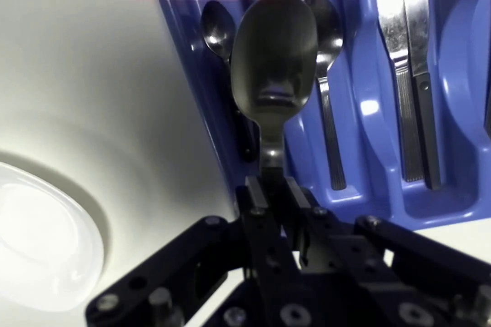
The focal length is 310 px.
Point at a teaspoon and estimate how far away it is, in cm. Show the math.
Position in the image: (273, 84)
Endpoints: (230, 79), (311, 86)
Apparent size = sqrt((311 - 230)^2 + (86 - 79)^2) = 81 px
Actual size: about 4.2 cm
Depth = focal length * actual size / apparent size = 310 * 4.2 / 81 = 16.1 cm
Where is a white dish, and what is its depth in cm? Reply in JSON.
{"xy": [24, 235], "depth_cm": 40.4}
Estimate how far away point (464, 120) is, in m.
0.26
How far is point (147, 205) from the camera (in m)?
0.36
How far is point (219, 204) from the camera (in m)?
0.35
